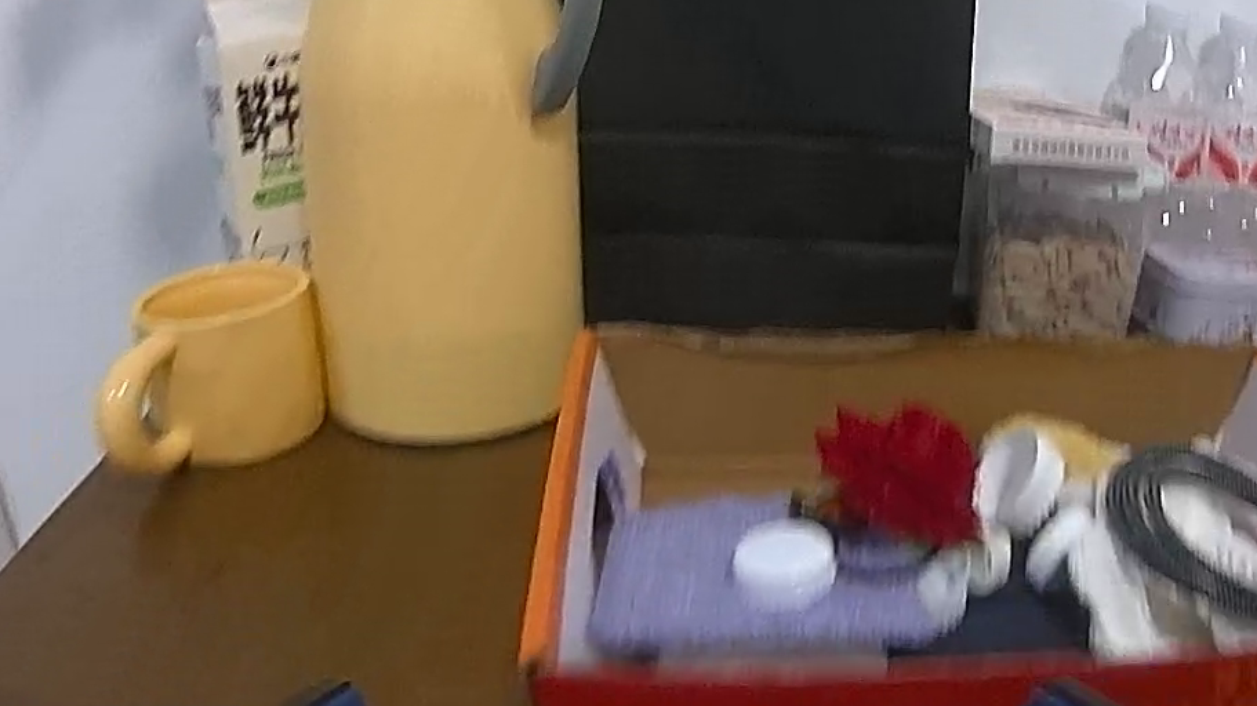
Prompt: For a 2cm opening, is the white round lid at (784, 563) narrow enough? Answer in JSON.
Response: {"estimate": false}

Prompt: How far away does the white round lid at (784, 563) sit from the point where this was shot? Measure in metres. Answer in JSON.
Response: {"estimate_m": 0.309}

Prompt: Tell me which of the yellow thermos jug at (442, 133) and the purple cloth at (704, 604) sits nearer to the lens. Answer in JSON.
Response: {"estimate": "purple cloth"}

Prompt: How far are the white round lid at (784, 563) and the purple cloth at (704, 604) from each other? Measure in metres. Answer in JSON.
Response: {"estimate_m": 0.027}

